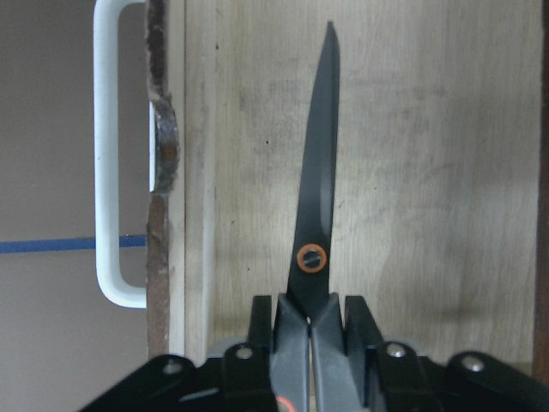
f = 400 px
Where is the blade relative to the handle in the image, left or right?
Right
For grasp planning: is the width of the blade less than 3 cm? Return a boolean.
True
